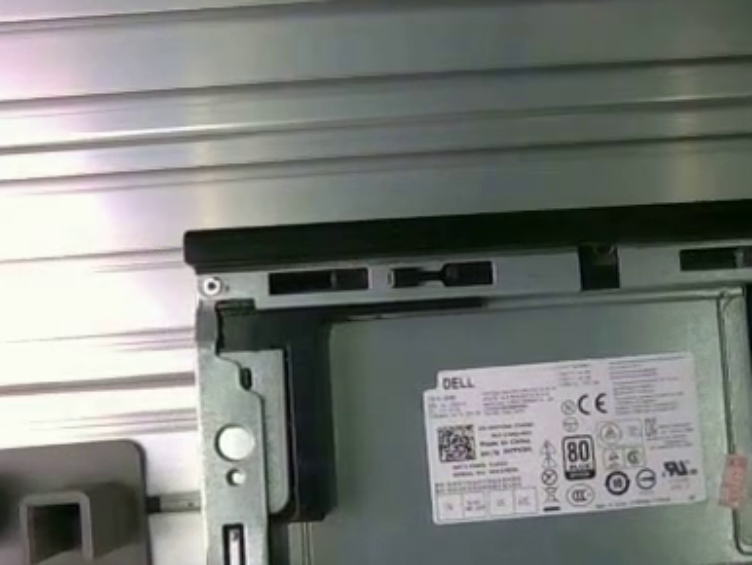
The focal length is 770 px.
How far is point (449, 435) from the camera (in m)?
0.22
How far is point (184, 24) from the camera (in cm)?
37.9
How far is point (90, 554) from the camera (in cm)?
32.4
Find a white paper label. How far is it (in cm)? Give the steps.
Pixel: (573, 437)
Edges: (427, 449), (697, 427)
Size in the image = √((697 - 427)² + (449 - 427)²) = 271 px
Physical size ≈ 7.7 cm
Distance = focal length · physical size / size in the image = 770 · 7.7 / 271 = 21.9 cm
